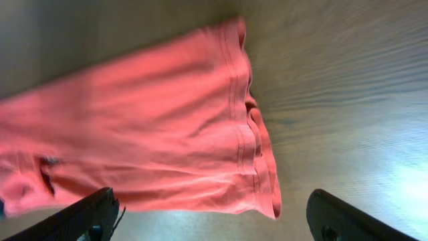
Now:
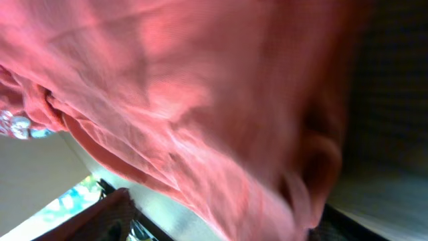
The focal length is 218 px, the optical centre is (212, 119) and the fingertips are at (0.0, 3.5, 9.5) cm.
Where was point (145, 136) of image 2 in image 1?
[169, 152]
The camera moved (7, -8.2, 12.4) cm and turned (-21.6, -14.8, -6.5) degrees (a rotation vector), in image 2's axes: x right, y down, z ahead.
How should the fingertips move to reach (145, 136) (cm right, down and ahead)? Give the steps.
Same point in image 1: (169, 152)
Lens distortion: small
Without the rotation = (169, 152) rotated by (21.6, 14.8, 6.5) degrees = (227, 67)
Parallax in x = 227 - 145 = 82 px
Pixels from centre = 227 - 212 = 15 px
Depth = (focal length * move right - pixels from centre * move ahead) / parallax = (218 * 7 - 15 * 12.4) / 82 = (1526 - 186) / 82 = 1340 / 82 = 16.3 cm
Right of the camera = (x - centre x) * depth / focal length = (145 - 212) * 16.3 / 218 = -5.0 cm
Down from the camera = (y - centre y) * depth / focal length = (136 - 119) * 16.3 / 218 = 1.3 cm
Offset = (right, down, depth) - fingertips = (-5.0, 1.3, 16.3) - (0.0, 3.5, 9.5) = (-5.0, -2.2, 6.8) cm
If I closed now, would that point be between the fingertips? no
